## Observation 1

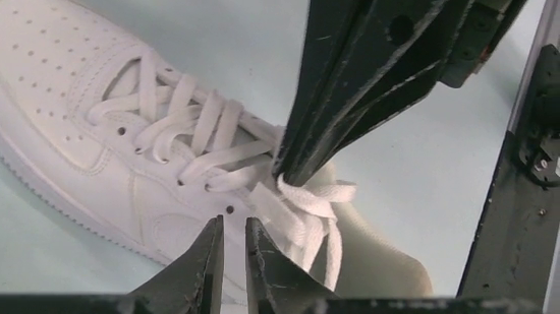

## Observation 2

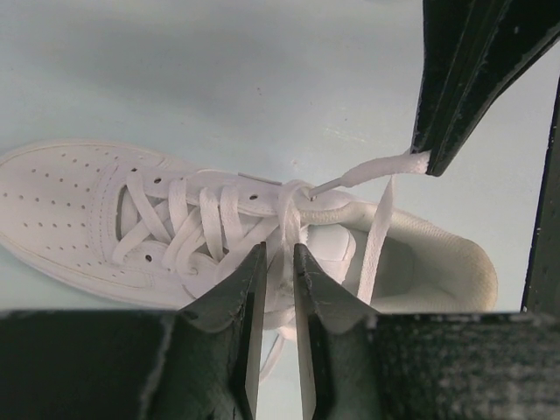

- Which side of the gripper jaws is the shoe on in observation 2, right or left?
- left
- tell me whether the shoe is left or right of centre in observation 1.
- left
